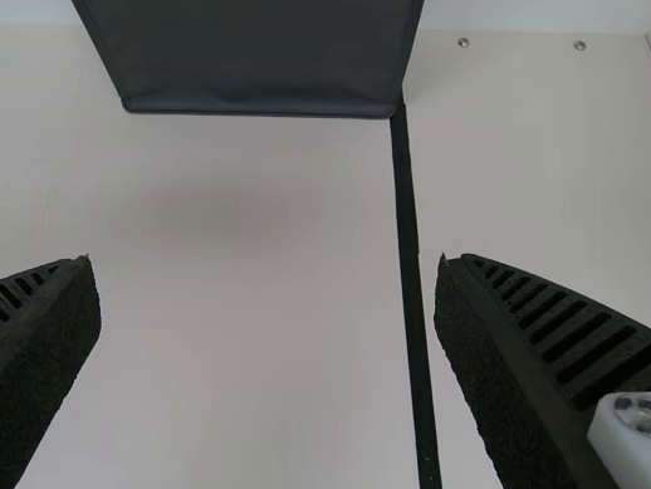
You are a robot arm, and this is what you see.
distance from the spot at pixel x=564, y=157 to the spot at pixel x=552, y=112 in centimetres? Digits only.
6.0
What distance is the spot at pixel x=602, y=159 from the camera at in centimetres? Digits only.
53.2
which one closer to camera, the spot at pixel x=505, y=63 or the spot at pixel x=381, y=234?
spot at pixel x=381, y=234
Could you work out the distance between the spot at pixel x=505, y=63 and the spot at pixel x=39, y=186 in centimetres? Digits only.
53.0
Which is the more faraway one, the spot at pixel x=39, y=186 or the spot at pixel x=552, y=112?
spot at pixel x=552, y=112
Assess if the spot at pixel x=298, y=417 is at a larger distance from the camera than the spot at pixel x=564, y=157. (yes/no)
No.
